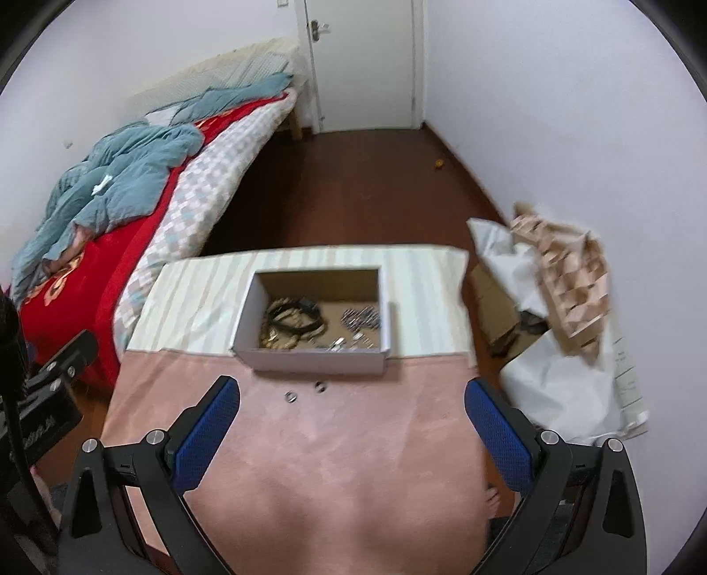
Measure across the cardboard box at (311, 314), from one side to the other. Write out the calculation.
Physical size: about 13.7 cm
Edge pixels: (311, 270), (311, 373)
Size in the image = 373 - 270 = 103 px
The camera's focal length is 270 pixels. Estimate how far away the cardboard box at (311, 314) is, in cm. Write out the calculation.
Depth = focal length * physical size / size in the image = 270 * 13.7 / 103 = 35.9 cm
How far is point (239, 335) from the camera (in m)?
0.314
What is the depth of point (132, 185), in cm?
54.2
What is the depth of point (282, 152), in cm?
181.8
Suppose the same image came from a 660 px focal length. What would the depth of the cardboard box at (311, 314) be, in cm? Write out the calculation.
Depth = focal length * physical size / size in the image = 660 * 13.7 / 103 = 87.8 cm
